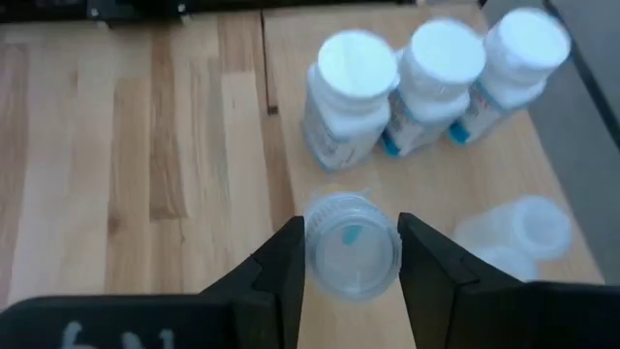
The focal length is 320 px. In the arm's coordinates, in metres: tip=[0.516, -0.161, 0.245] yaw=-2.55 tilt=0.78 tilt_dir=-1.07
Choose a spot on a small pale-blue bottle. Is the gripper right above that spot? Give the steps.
Small pale-blue bottle: pixel (351, 245)
Spot straight below the gripper: (343, 230)
Error right in the picture ≈ 0.000 m
Error up in the picture ≈ -0.007 m
Picture right, in the arm's axes = (cos(yaw), sin(yaw)) = (cos(-2.55), sin(-2.55)) = (-0.830, -0.558)
Picture up, in the arm's axes = (-sin(yaw), cos(yaw)) = (0.558, -0.830)
Move = error right * picture right + error up * picture up = 0.000 * (-0.830, -0.558) + (-0.007) * (0.558, -0.830) = (-0.004, 0.006) m
Goal = tip + move = (0.516, -0.161) + (-0.004, 0.006) = (0.512, -0.155) m
Length of the move = sqrt((-0.004)^2 + 0.006^2) = 0.007 m
Lined up (within 0.02 m)? 0.007 < 0.02, so yes
